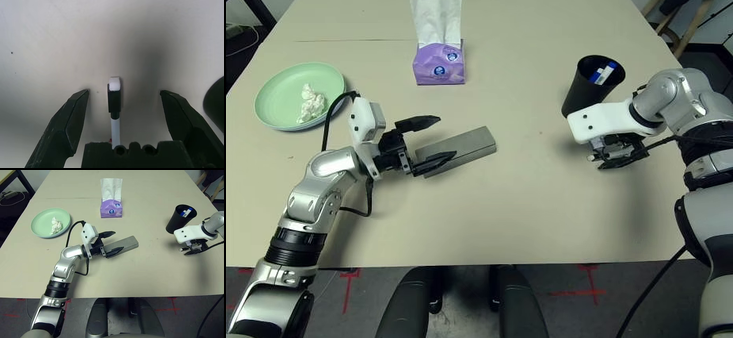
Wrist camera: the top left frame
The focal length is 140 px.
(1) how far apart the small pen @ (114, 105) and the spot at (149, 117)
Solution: 0.043 m.
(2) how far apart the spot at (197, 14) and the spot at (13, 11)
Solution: 0.123 m.
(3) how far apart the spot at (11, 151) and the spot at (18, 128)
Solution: 0.039 m.
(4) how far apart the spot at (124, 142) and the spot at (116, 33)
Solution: 0.114 m.
